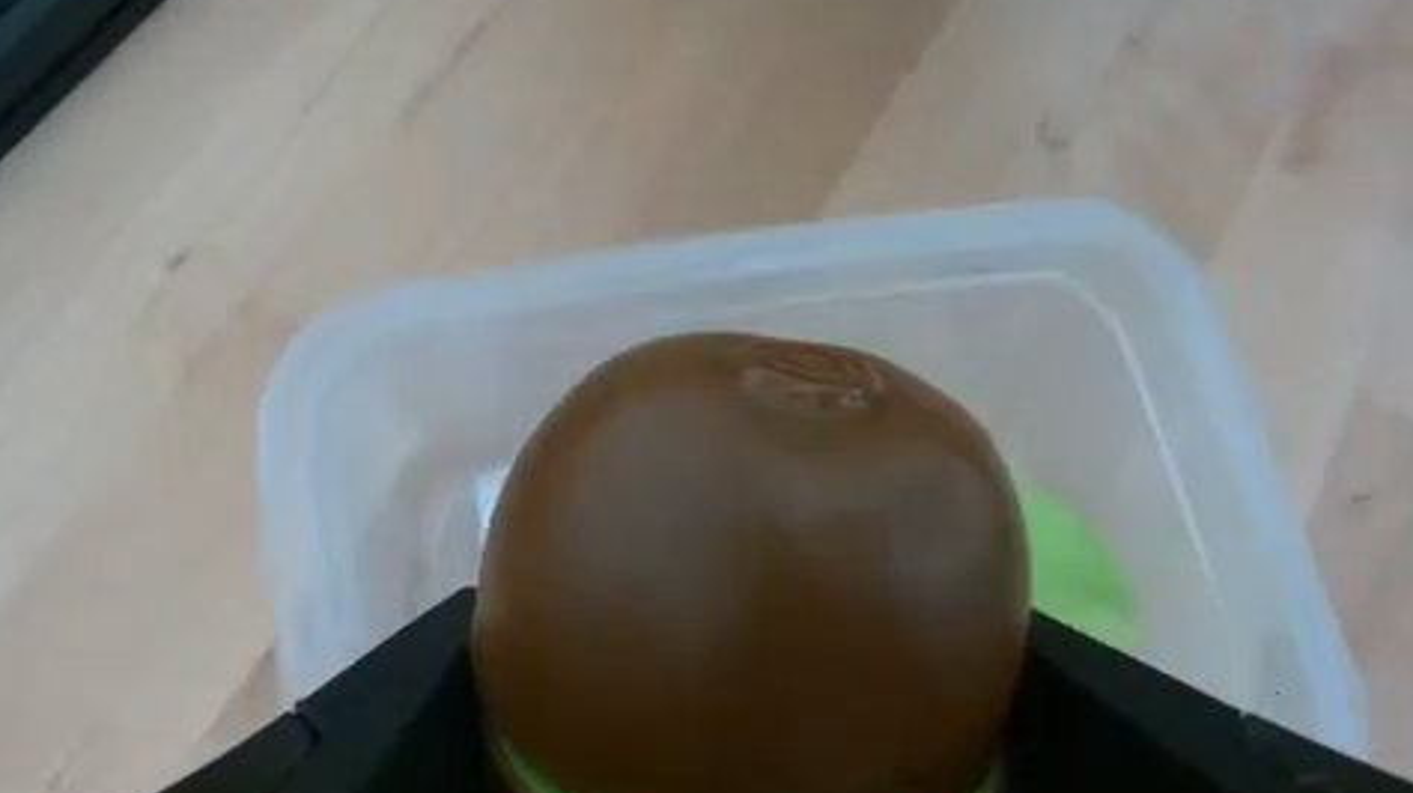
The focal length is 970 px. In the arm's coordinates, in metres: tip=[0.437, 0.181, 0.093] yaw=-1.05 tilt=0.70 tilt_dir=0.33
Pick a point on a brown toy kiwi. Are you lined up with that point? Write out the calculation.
Brown toy kiwi: at (743, 633)
Going straight down, the gripper lands at: (752, 645)
Offset right in the image: about -0.009 m
Offset up in the image: about -0.005 m
Image right, in the arm's axes = (cos(yaw), sin(yaw)) = (cos(-1.05), sin(-1.05)) = (0.498, -0.867)
Image up, in the arm's axes = (-sin(yaw), cos(yaw)) = (0.867, 0.498)
Move = offset right * image right + offset up * image up = -0.009 * (0.498, -0.867) + (-0.005) * (0.867, 0.498) = (-0.009, 0.005) m
Goal = tip + move = (0.437, 0.181) + (-0.009, 0.005) = (0.428, 0.186) m
Length of the move = sqrt((-0.009)^2 + 0.005^2) = 0.010 m
Lined up (within 0.02 m)? 0.010 < 0.02, so yes
